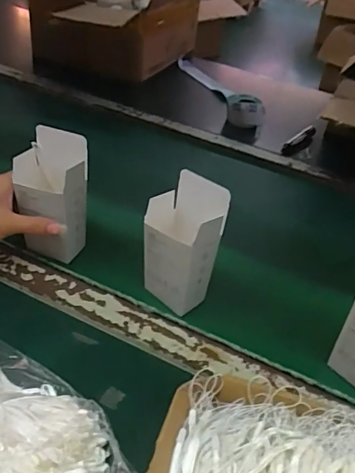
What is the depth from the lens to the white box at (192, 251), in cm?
49.8
